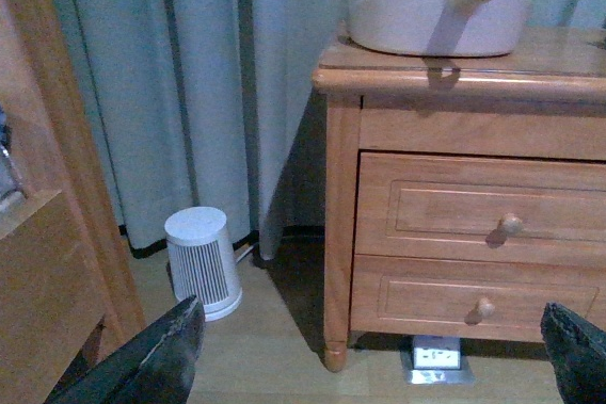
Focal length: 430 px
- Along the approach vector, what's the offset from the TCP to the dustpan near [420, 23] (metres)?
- ~0.422 metres
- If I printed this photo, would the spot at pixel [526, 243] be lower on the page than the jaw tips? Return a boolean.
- false
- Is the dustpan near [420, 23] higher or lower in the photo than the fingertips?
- higher
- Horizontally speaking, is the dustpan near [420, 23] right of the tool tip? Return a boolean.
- true
